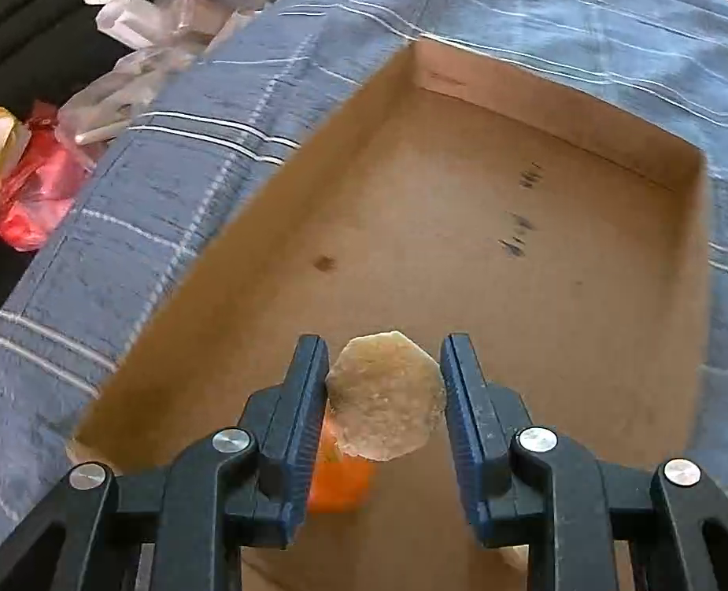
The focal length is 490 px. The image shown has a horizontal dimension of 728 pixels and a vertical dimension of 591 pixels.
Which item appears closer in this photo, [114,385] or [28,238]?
[114,385]

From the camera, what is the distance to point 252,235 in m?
0.22

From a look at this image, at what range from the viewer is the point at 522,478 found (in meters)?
0.08

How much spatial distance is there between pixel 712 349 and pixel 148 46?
86.1cm

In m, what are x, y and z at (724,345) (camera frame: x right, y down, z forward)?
(0.194, 0.035, 0.211)

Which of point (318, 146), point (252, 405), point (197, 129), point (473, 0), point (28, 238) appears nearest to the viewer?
point (252, 405)

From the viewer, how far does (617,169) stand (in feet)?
0.88

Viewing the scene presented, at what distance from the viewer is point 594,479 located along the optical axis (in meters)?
0.07

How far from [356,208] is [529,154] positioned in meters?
0.11

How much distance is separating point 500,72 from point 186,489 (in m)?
0.28

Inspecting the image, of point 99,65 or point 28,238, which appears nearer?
point 28,238

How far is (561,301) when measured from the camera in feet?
0.74

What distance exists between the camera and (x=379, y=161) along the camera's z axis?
271 mm

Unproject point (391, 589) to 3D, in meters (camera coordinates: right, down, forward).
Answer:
(0.009, 0.116, 0.166)

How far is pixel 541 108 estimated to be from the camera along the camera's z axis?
274mm

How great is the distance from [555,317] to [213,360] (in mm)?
160

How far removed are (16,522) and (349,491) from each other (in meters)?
0.14

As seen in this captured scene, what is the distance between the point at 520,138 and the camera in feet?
0.92

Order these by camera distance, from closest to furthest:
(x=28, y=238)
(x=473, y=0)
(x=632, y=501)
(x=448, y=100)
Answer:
(x=632, y=501) < (x=448, y=100) < (x=473, y=0) < (x=28, y=238)

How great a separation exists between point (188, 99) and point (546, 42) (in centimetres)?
28.5

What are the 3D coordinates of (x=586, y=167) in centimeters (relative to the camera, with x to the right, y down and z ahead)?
(13.7, -7.6, 26.9)

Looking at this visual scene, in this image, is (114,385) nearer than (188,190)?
Yes

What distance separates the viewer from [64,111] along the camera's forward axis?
0.61 metres
